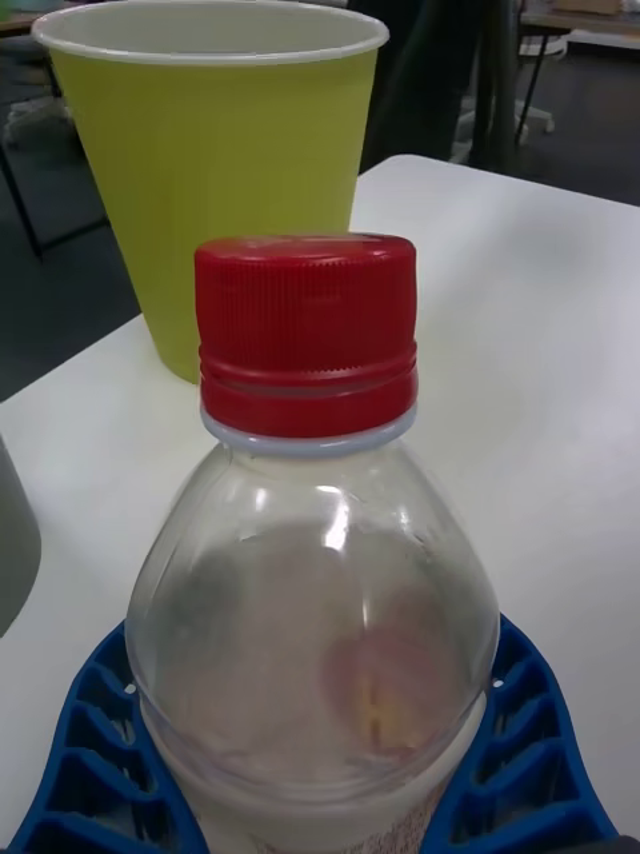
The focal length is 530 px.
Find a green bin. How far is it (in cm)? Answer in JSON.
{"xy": [212, 174], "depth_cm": 29.2}
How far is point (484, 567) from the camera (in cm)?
32.1
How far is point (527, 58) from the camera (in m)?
3.38
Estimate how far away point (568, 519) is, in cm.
34.8
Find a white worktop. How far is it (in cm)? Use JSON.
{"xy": [534, 348], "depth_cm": 48.1}
